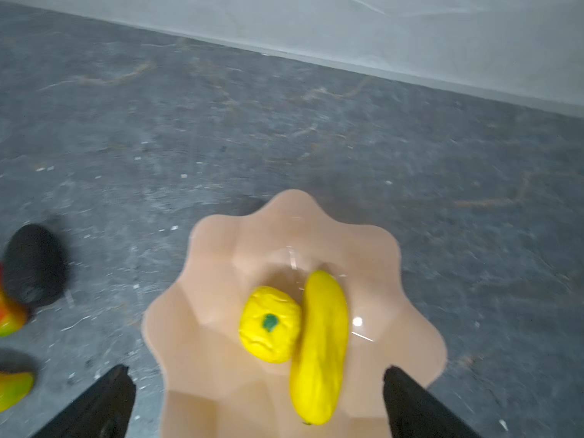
The long yellow fruit near (316, 375) width, in m?
=> 0.045
What's the actual width across the stubby yellow fruit near (272, 312), in m?
=> 0.052
Checking: how far is the stubby yellow fruit near (272, 312) from the long yellow fruit near (316, 375), in m?
=> 0.061
What distance separates the stubby yellow fruit near (272, 312) from the camera, in m?
=> 0.230
